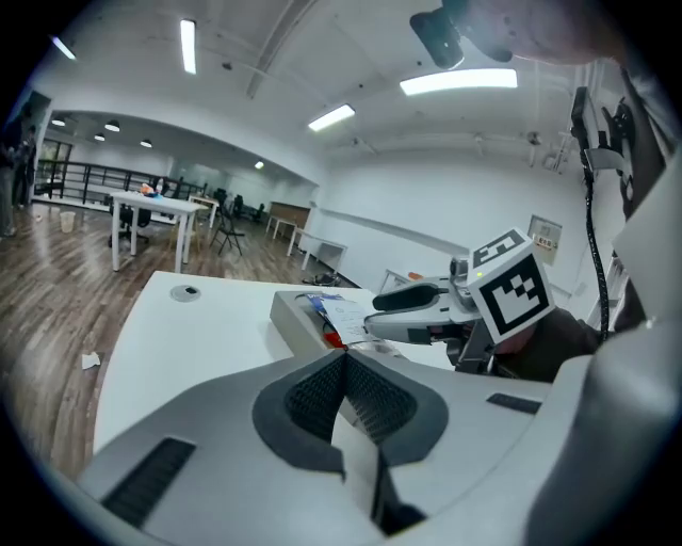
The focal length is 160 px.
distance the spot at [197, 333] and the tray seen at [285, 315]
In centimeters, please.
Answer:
14.6 centimeters.
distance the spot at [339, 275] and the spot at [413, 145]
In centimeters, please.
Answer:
314.9 centimeters.
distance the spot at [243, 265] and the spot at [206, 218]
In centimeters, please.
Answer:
361.2 centimeters.
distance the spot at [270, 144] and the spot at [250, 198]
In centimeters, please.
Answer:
246.5 centimeters.
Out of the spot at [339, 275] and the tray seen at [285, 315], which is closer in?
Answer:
The tray seen at [285, 315].
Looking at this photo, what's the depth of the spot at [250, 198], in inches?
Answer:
194.2 inches.
